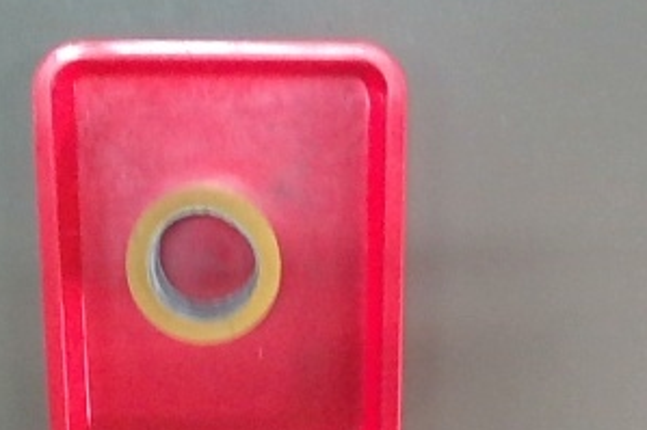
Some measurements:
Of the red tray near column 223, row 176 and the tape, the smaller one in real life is the tape.
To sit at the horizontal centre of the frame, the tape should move right.
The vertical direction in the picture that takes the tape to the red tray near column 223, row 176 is up.
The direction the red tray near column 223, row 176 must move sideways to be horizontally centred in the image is right.
